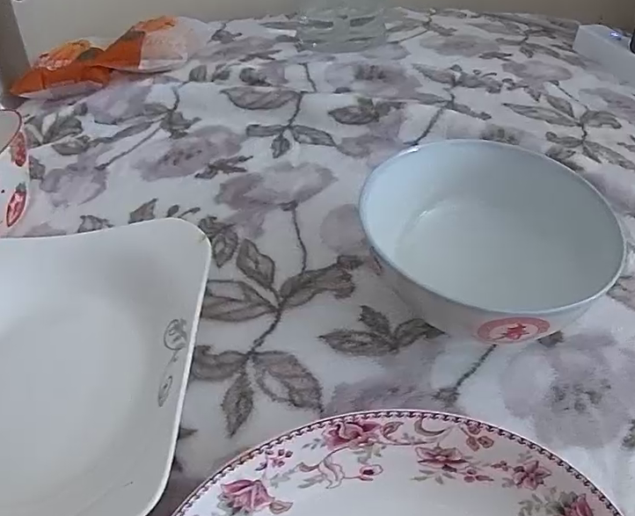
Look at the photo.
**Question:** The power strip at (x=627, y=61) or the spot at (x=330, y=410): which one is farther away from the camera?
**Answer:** The power strip at (x=627, y=61) is deeper.

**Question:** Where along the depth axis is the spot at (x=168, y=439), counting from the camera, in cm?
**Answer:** Its depth is about 18.0 cm.

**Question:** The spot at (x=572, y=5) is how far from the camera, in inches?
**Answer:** About 23.1 in from the camera.

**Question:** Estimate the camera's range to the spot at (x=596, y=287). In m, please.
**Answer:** That's 0.192 m.

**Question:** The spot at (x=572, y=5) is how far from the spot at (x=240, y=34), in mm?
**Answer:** Roughly 405 mm in a straight line.

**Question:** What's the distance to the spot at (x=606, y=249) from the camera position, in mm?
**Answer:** Depth: 210 mm.

